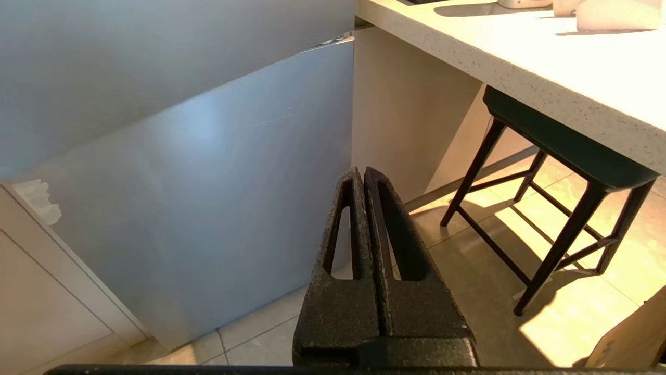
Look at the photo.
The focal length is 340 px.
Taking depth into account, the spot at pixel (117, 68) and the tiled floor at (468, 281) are 115 cm apart.
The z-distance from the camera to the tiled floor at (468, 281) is 118 cm.
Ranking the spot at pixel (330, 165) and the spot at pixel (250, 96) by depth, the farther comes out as the spot at pixel (330, 165).
